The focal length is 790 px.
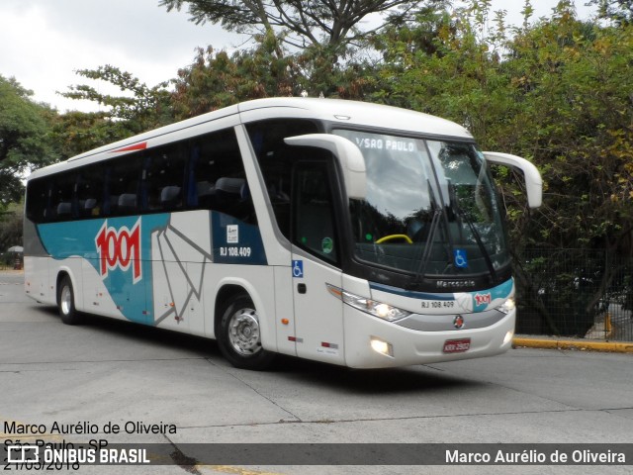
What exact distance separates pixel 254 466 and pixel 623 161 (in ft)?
35.5

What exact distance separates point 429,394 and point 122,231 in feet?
21.4

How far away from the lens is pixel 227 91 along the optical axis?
23.6m

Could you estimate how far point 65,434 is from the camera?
21.6ft

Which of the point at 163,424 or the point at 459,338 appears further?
the point at 459,338

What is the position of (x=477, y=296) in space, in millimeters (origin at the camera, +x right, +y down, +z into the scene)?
(1774, 650, 8773)

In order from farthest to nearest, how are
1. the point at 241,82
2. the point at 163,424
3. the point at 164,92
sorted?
1. the point at 164,92
2. the point at 241,82
3. the point at 163,424

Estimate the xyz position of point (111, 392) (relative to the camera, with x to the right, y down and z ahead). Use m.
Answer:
(-2.18, 1.64, 8.43)

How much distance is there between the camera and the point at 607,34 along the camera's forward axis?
45.9 ft

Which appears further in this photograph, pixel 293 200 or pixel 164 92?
pixel 164 92

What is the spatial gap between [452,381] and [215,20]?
20.9 meters

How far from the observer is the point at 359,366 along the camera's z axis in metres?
8.27

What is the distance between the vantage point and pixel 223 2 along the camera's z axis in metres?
27.6

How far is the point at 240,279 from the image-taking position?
32.6ft

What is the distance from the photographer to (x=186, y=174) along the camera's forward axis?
1123 centimetres

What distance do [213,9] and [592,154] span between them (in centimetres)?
1707

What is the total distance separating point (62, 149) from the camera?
40.9m

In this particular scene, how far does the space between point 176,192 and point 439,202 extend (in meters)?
4.38

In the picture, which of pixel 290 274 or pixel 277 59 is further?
pixel 277 59

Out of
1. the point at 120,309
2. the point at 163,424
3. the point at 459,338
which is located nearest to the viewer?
the point at 163,424

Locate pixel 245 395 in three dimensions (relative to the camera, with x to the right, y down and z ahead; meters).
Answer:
(-0.74, 1.66, 8.37)

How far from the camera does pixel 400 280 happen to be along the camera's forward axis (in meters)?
8.29

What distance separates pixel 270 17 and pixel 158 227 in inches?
694
